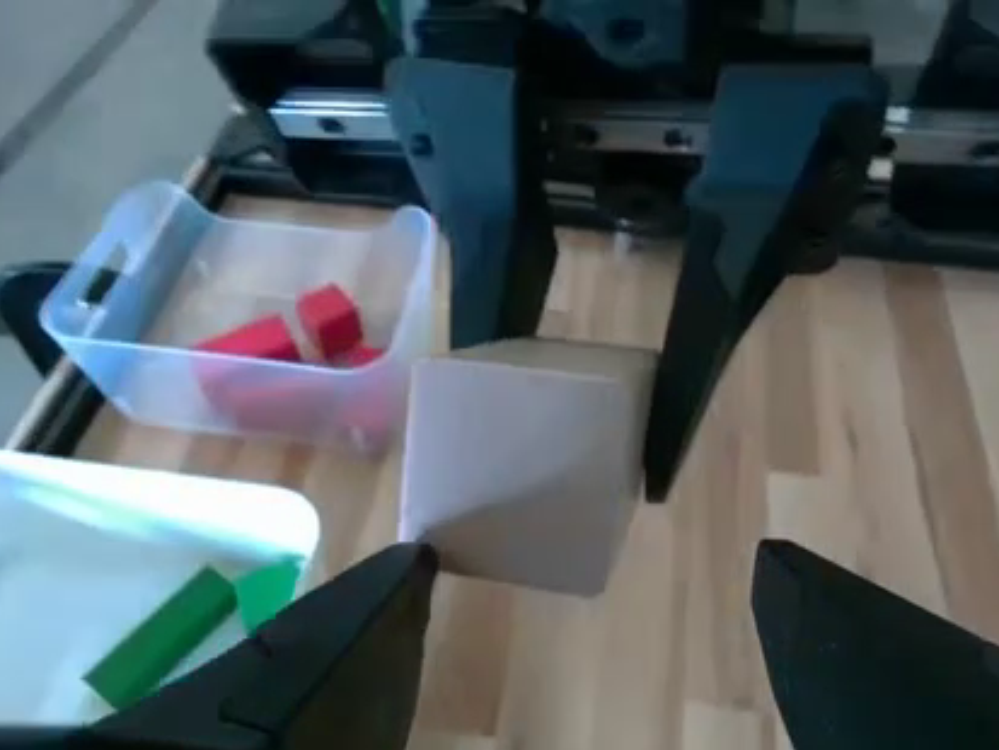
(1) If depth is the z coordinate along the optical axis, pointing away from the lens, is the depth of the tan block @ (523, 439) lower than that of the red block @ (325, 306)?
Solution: yes
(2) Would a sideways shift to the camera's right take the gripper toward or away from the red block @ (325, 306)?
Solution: away from
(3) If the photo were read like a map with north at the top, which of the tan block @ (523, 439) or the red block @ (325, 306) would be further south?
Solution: the tan block
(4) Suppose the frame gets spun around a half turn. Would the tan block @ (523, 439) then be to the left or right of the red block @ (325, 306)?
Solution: left
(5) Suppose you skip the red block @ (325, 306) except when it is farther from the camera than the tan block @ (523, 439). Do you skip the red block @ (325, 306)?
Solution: no
